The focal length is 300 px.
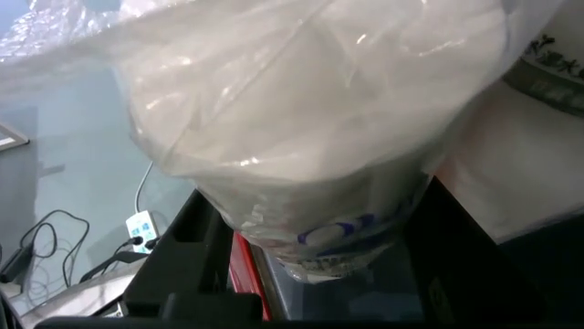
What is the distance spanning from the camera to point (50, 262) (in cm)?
109.6

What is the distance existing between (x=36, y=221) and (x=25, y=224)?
0.142ft

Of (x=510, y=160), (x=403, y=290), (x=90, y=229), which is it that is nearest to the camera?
(x=510, y=160)

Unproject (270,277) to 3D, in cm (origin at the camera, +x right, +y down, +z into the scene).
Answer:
(-1.3, 7.4, 19.5)

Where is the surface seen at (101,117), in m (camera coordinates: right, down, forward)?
(-0.845, -0.208, 1.328)

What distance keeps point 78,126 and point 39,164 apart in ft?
0.721

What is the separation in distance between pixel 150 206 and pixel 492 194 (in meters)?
1.204

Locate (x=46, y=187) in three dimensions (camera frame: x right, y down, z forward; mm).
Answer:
(-999, 98, 1216)

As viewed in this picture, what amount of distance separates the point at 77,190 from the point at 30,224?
206 millimetres

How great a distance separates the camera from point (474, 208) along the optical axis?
0.449ft

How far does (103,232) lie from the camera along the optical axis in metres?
1.118

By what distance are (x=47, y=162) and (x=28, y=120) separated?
0.274m

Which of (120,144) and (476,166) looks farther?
(120,144)

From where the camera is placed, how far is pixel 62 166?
4.091ft

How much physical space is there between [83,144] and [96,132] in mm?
74

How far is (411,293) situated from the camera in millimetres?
181

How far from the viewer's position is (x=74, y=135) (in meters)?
1.301

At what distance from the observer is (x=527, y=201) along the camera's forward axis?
4.56 inches

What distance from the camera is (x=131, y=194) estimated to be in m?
1.170

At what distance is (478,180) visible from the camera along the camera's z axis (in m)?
0.124

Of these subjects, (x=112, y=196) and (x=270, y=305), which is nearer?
(x=270, y=305)

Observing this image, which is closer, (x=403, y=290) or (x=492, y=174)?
(x=492, y=174)

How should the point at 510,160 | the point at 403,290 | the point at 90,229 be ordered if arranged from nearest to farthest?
the point at 510,160
the point at 403,290
the point at 90,229
